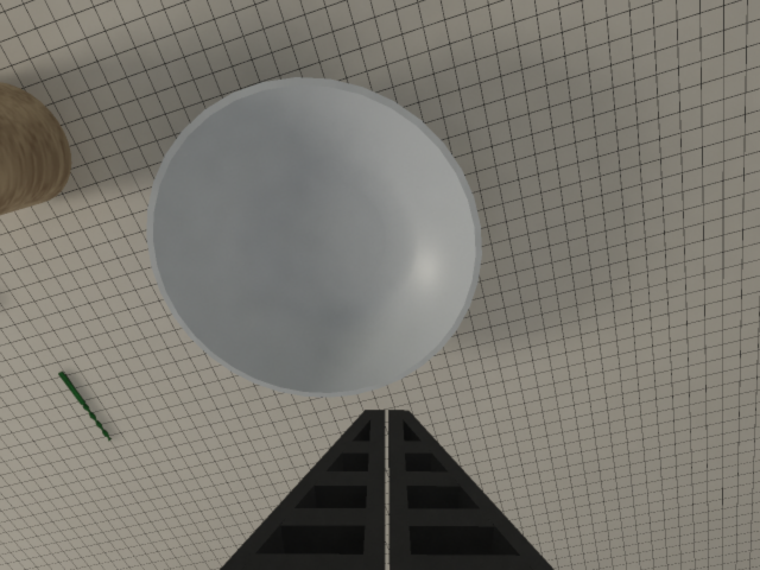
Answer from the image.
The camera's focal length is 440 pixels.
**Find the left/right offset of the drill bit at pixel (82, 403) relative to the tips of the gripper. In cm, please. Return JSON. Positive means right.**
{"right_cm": -19.9}

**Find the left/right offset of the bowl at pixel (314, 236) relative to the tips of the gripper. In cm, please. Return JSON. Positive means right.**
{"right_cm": -4.0}

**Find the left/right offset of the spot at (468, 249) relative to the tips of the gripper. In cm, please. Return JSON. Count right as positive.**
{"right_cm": 4.0}

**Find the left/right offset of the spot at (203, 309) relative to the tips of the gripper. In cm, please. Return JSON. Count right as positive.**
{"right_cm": -9.7}

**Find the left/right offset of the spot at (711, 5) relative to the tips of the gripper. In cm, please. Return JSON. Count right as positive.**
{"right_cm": 14.9}

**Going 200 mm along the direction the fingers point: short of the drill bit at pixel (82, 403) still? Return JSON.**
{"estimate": false}

